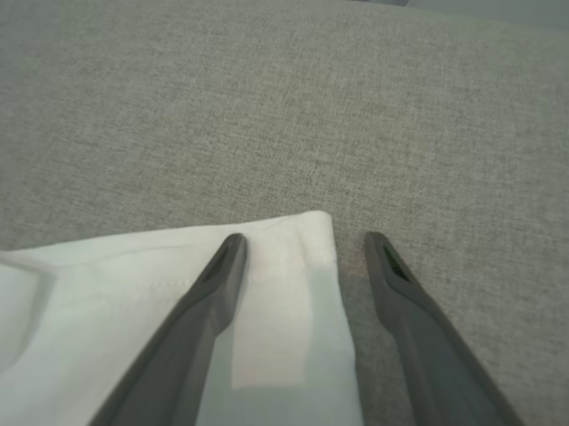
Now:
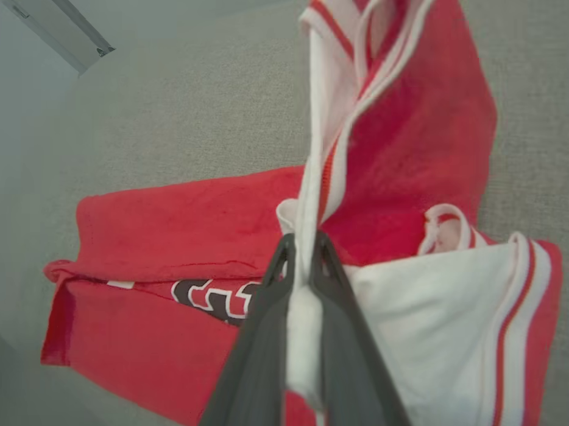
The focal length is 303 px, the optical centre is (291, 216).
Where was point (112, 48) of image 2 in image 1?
out of view
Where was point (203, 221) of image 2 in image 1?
out of view
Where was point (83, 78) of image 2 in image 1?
out of view
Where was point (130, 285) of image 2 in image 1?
out of view
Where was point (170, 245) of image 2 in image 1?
out of view
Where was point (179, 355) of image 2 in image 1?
out of view
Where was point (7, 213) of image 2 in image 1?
out of view
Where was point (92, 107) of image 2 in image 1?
out of view
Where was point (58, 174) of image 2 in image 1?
out of view
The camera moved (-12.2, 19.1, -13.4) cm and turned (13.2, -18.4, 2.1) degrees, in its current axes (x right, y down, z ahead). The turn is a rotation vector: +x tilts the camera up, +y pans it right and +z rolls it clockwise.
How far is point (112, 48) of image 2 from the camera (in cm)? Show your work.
In image 1: out of view, so can't triangulate
Depth by eye ≈ 100.5 cm
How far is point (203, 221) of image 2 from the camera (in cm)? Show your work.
In image 1: out of view, so can't triangulate
Depth by eye ≈ 22.3 cm
